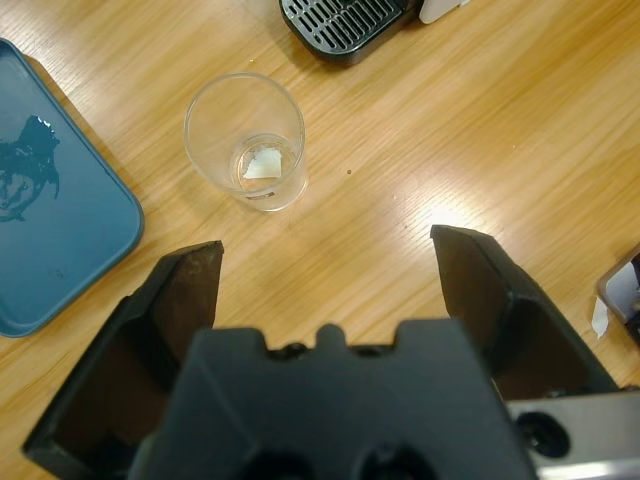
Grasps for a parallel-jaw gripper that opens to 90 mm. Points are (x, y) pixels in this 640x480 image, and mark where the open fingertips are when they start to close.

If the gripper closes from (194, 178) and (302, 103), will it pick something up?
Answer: Yes

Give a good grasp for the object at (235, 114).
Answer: [[192, 179], [306, 104]]

